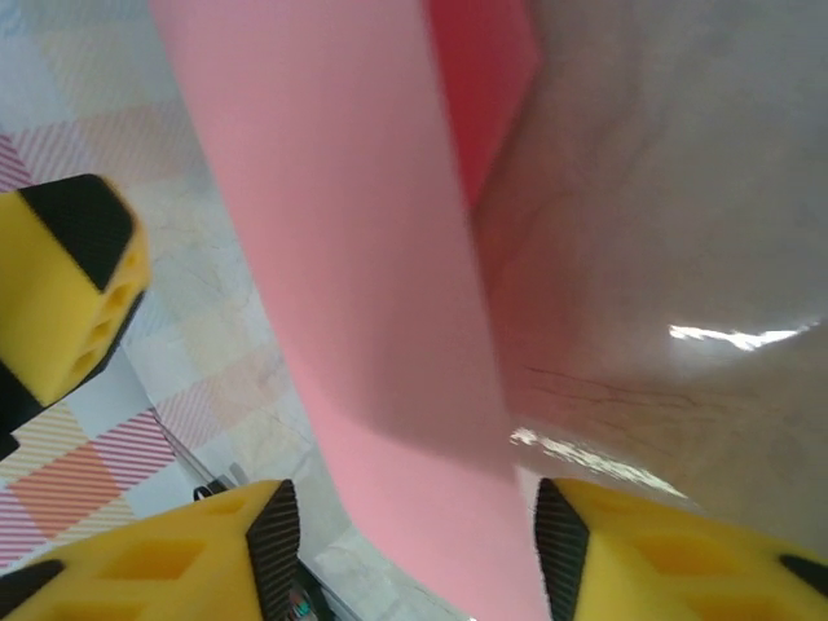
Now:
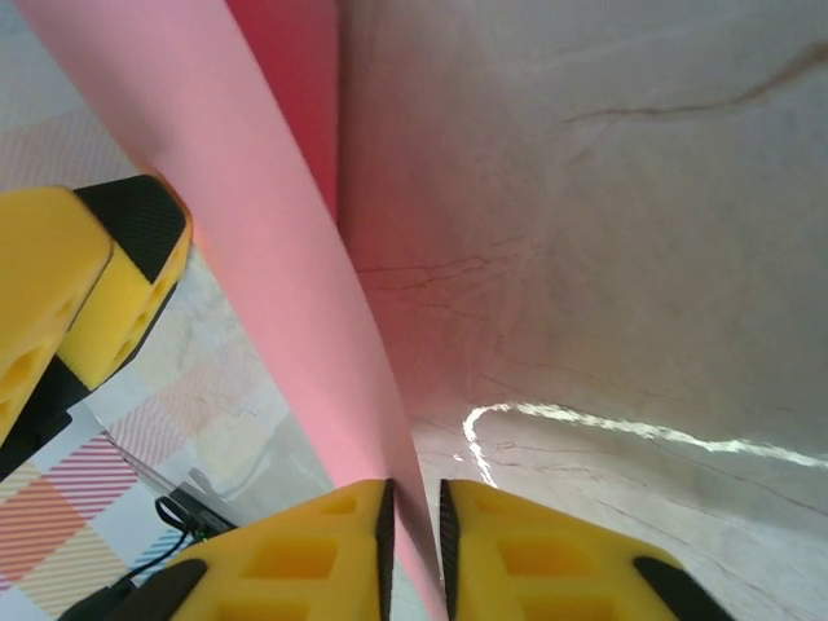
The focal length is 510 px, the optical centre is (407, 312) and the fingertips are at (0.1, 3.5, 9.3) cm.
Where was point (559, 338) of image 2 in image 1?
[765, 501]
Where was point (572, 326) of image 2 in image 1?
[789, 496]
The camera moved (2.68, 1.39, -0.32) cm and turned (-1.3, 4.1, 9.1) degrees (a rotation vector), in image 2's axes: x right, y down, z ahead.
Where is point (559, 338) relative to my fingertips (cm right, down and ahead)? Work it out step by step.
Match in image 1: (765, 501)
Lens distortion: small
With the camera's turn undone = (765, 501) rotated by (1.3, -4.1, -9.1) degrees = (734, 427)
Shift in x = 734 - 559 = 175 px
Pixels from centre = 734 - 407 = 327 px
Depth = (focal length * move right - pixels from centre * move ahead) / shift = (510 * 2.68 - 327 * (-0.32)) / 175 = (1366.8 - (-104.64)) / 175 = 1471.44 / 175 = 8.4 cm
Right of the camera = (x - centre x) * depth / focal length = (559 - 407) * 8.4 / 510 = 2.5 cm
Down from the camera = (y - centre y) * depth / focal length = (338 - 312) * 8.4 / 510 = 0.4 cm
Offset = (right, down, depth) - fingertips = (2.5, 0.4, 8.4) - (0.1, 3.5, 9.3) = (2.4, -3.1, -0.9) cm
Between the fingers? no
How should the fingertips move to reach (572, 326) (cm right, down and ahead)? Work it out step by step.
Match in image 1: (789, 496)
Lens distortion: small
With the camera's turn undone = (789, 496) rotated by (1.3, -4.1, -9.1) degrees = (754, 418)
Shift in x = 754 - 572 = 182 px
Pixels from centre = 754 - 407 = 347 px
Depth = (focal length * move right - pixels from centre * move ahead) / shift = (510 * 2.68 - 347 * (-0.32)) / 182 = (1366.8 - (-111.04)) / 182 = 1477.84 / 182 = 8.1 cm
Right of the camera = (x - centre x) * depth / focal length = (572 - 407) * 8.1 / 510 = 2.6 cm
Down from the camera = (y - centre y) * depth / focal length = (326 - 312) * 8.1 / 510 = 0.2 cm
Offset = (right, down, depth) - fingertips = (2.6, 0.2, 8.1) - (0.1, 3.5, 9.3) = (2.5, -3.3, -1.2) cm
Between the fingers? no
